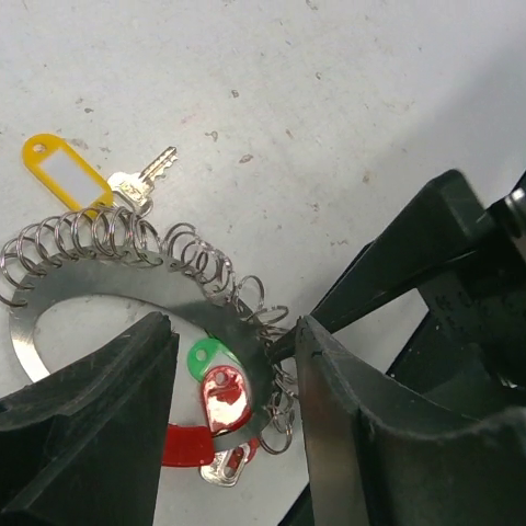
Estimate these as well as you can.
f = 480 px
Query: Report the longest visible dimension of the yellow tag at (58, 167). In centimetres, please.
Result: Probably 4.2 centimetres.
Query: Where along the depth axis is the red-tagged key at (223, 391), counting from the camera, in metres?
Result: Approximately 0.234 metres.
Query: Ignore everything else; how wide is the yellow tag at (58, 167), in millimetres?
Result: 22 millimetres, roughly.
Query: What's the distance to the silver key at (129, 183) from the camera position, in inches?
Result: That's 9.5 inches.
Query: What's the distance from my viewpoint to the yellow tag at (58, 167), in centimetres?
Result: Maybe 22.6 centimetres.
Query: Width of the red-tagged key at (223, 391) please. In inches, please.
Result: The red-tagged key at (223, 391): about 0.8 inches.
